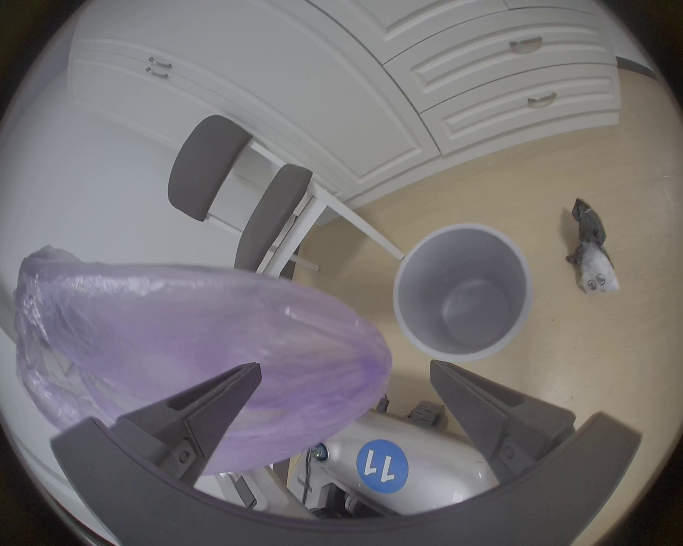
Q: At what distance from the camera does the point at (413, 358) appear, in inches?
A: The depth is 19.2 inches.
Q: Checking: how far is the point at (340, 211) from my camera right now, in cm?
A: Approximately 44.4 centimetres.
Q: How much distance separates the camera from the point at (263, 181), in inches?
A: It's 30.8 inches away.
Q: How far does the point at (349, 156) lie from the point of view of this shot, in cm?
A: Depth: 62.7 centimetres.
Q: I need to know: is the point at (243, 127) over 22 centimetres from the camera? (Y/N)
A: Y.
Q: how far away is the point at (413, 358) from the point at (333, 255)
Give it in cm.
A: approx 62.3 centimetres
